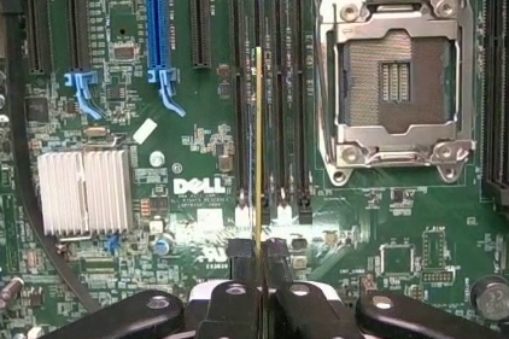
1. Suppose the finned silver heatsink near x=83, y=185 is to be moved into the CPU socket's column of the photo. Is the needed shift toward the right?
Yes.
2. To widen the gap between the finned silver heatsink and the CPU socket by moving only the CPU socket, should it be shoved right or left in the image?
Right.
